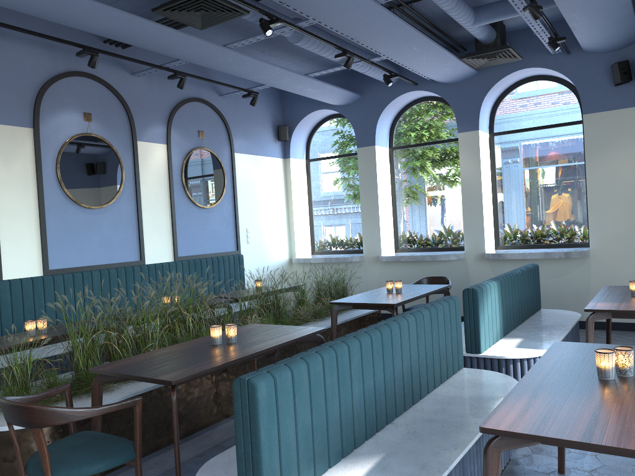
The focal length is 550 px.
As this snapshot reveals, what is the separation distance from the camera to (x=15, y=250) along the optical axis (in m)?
5.49

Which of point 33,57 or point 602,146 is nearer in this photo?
point 33,57

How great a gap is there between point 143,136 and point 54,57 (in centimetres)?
134

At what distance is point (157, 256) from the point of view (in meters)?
6.98

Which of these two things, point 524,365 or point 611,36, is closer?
point 524,365

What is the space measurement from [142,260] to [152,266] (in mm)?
147

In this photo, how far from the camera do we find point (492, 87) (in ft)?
24.3

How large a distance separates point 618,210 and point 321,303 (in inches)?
150

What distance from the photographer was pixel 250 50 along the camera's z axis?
7360mm

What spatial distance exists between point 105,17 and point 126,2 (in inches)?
39.4

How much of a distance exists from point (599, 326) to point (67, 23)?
672 centimetres

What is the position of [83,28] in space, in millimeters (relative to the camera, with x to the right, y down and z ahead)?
(-2095, -1878, 4921)

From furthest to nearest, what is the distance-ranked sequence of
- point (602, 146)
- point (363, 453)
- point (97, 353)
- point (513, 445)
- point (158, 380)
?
point (602, 146) → point (97, 353) → point (158, 380) → point (363, 453) → point (513, 445)

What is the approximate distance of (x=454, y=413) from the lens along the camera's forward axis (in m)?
2.91

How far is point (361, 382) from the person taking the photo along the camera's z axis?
2578mm

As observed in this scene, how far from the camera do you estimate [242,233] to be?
329 inches

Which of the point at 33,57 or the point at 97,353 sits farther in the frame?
the point at 33,57

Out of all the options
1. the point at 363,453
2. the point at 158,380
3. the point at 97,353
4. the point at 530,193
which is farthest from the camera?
the point at 530,193

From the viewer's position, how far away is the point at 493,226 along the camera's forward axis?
26.1 feet

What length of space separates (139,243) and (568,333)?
16.0ft

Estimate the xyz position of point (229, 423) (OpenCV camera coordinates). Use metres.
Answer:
(-0.69, 1.44, 4.28)

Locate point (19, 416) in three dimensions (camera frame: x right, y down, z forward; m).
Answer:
(-1.31, 0.78, 2.41)

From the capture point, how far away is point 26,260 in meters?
5.57
